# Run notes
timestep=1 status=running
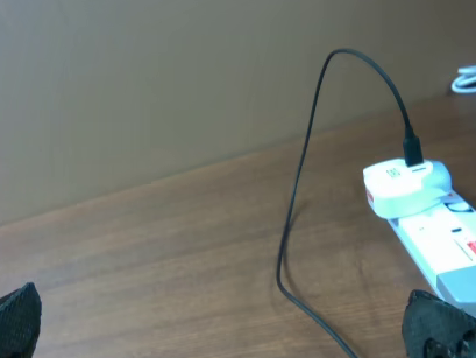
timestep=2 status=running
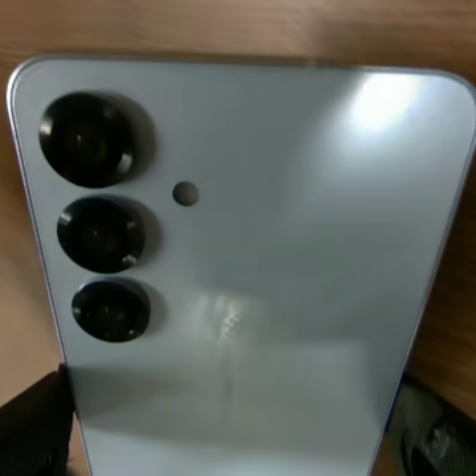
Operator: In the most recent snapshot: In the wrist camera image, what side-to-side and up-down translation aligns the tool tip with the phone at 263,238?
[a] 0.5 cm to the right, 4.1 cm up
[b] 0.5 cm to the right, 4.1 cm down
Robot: a
